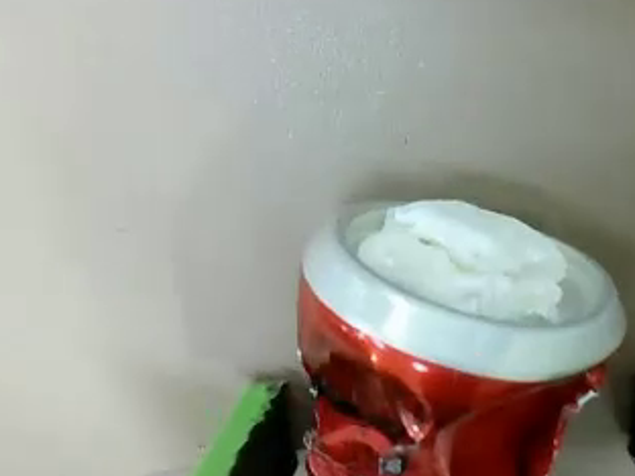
depth at the shiny red crushed can located at (440, 458) (centimeters): 10.7
distance to the surface at (320, 180) minus distance to the surface at (344, 415) (centimeters): 2.3
extra depth of the surface at (566, 110) over the surface at (408, 373) (centimeters): 2.2
measured depth of the surface at (625, 53) (centimeters): 11.7
the surface at (100, 182) depth estimate (centimeters): 14.4
point-to-point distance the surface at (100, 182)–the shiny red crushed can located at (440, 458) (centimeters): 8.5
Euclidean distance the surface at (344, 415) to the surface at (625, 53) (centimeters): 7.8
